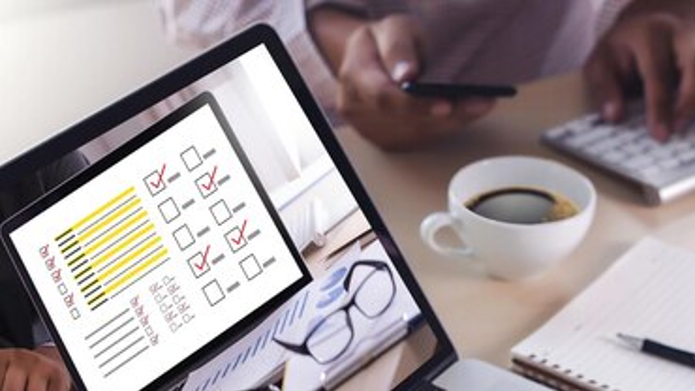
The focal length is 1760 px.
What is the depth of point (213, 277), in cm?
93.0
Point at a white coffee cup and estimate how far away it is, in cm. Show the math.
Location: (508, 235)
Edges: (419, 232), (594, 203)
Span in pixels = √((594 − 419)² + (232 − 203)²) = 177 px
Real span ≈ 11.1 cm
Depth = focal length × real span ÷ span in pixels = 1760 × 11.1 ÷ 177 = 110.4 cm
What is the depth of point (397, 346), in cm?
100.1
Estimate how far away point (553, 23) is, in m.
1.402
